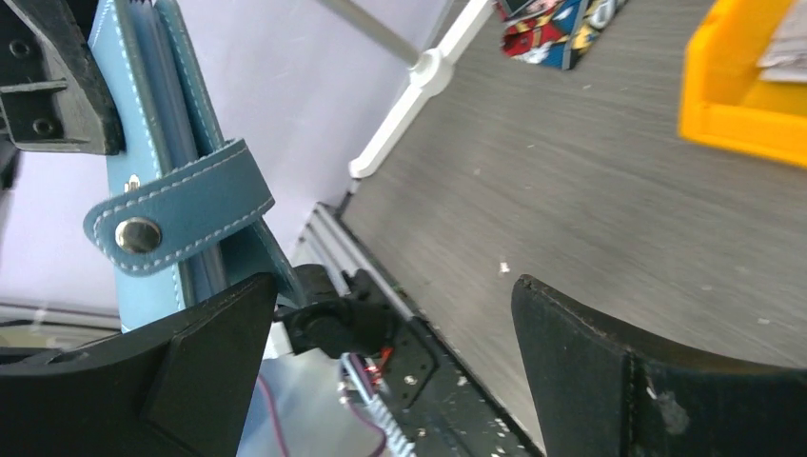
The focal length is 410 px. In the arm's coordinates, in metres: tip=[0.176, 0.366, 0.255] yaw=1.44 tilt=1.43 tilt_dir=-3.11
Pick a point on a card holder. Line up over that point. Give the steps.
Card holder: pixel (157, 143)
Going straight down, the gripper lands at: (390, 283)
Error right in the image ≈ -0.001 m
Error up in the image ≈ 0.020 m
Image right, in the arm's axes = (cos(yaw), sin(yaw)) = (cos(1.44), sin(1.44)) = (0.130, 0.991)
Image up, in the arm's axes = (-sin(yaw), cos(yaw)) = (-0.991, 0.130)
Move = error right × image right + error up × image up = -0.001 × (0.130, 0.991) + 0.020 × (-0.991, 0.130) = (-0.020, 0.002) m
Goal = tip + move = (0.176, 0.366) + (-0.020, 0.002) = (0.156, 0.368) m
Length of the move = √((-0.020)² + 0.002²) = 0.02010 m
Already lined up (within 0.02 m)? 0.02010 ≥ 0.02, so no
